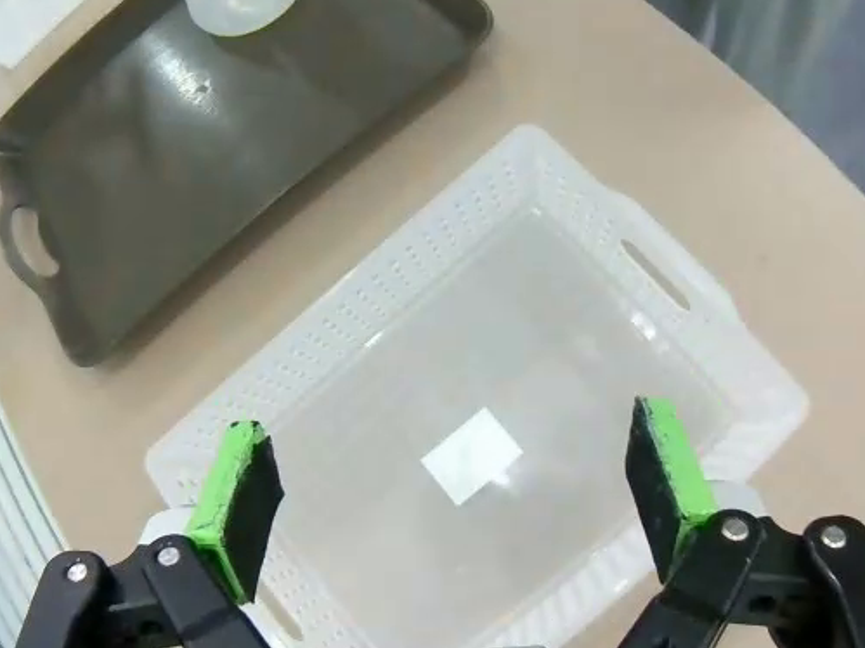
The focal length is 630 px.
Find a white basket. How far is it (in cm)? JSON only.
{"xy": [507, 314], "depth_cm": 38.4}
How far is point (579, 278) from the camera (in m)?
0.383
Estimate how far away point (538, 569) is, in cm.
34.1
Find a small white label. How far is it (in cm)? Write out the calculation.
Location: (472, 458)
Opposite edges: (441, 485), (505, 432)
Apparent size = sqrt((505 - 441)^2 + (485 - 432)^2) = 83 px
Physical size: about 5.0 cm
Distance = focal length * physical size / apparent size = 630 * 5.0 / 83 = 38.0 cm
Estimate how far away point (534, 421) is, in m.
0.365
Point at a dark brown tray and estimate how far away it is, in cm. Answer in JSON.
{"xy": [165, 132], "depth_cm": 46.2}
